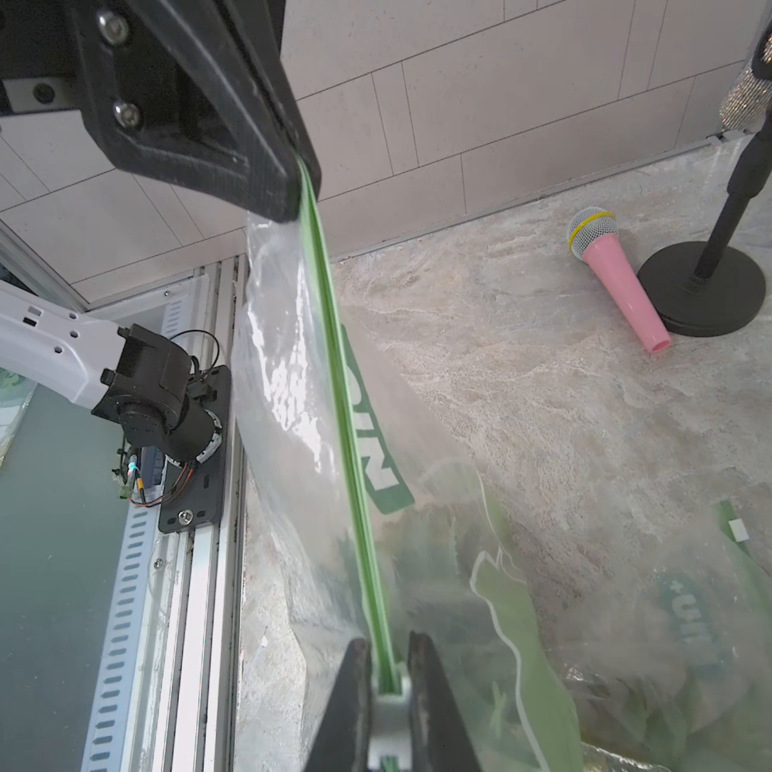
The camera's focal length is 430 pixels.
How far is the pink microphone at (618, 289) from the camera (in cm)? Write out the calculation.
Physical size ≈ 16.8 cm
Opposite edges: (581, 210), (647, 350)
Size in the image = √((647 − 581)² + (350 − 210)²) = 155 px
Depth = focal length × physical size ÷ size in the image = 430 × 16.8 ÷ 155 = 46.6 cm
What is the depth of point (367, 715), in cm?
6.9
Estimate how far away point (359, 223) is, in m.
0.679
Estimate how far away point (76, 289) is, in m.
0.731
